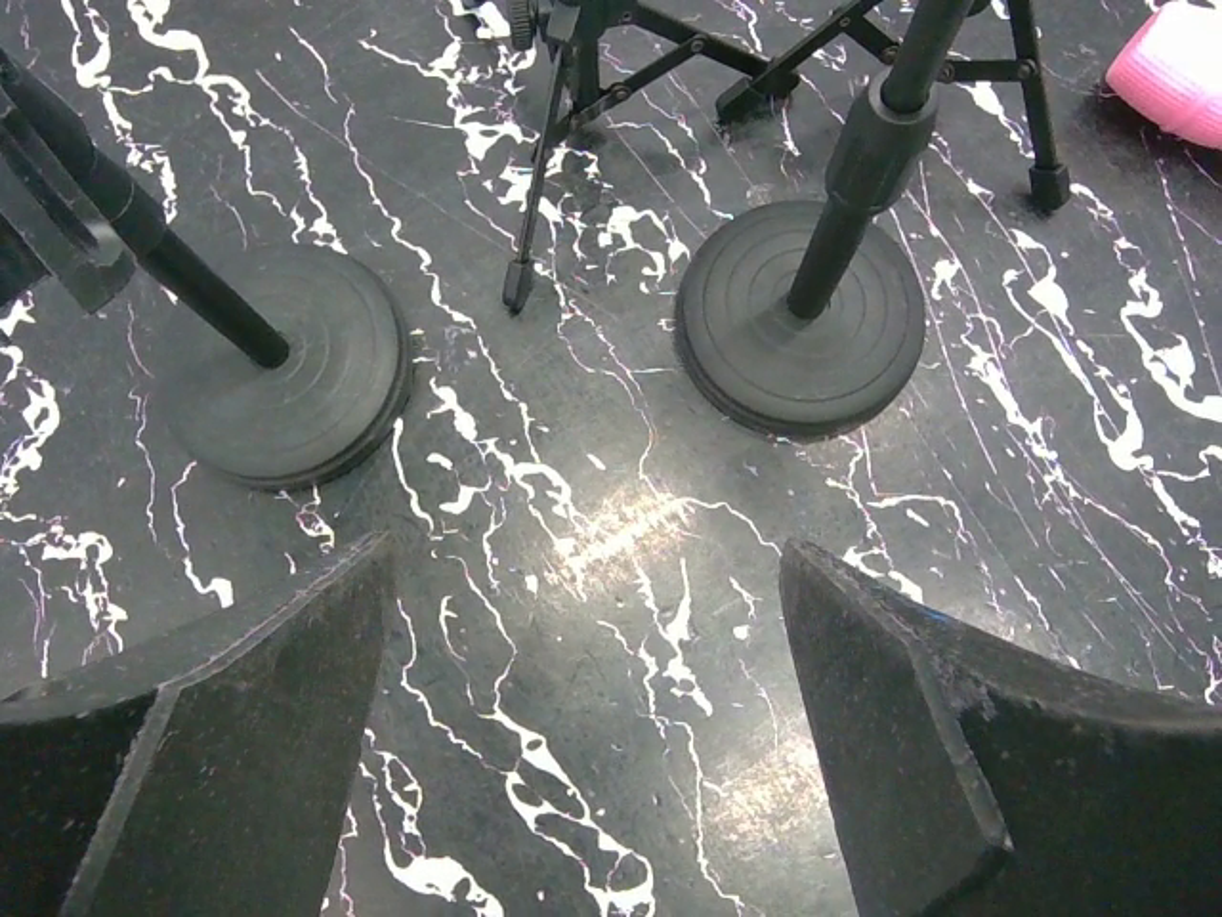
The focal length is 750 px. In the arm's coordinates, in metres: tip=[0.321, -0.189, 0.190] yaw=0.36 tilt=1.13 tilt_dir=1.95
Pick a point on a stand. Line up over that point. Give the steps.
Stand: at (799, 304)
Where the gripper would land: (599, 612)
Offset right in the image ≈ 0.084 m
Offset up in the image ≈ 0.127 m
Image right, in the arm's axes = (cos(yaw), sin(yaw)) = (cos(0.36), sin(0.36)) = (0.936, 0.352)
Image up, in the arm's axes = (-sin(yaw), cos(yaw)) = (-0.352, 0.936)
Move = offset right × image right + offset up × image up = 0.084 × (0.936, 0.352) + 0.127 × (-0.352, 0.936) = (0.034, 0.148) m
New position = tip + move = (0.321, -0.189) + (0.034, 0.148) = (0.355, -0.041) m
Length of the move = √(0.034² + 0.148²) = 0.152 m
Lined up already (within 0.02 m)? 0.152 ≥ 0.02, so no
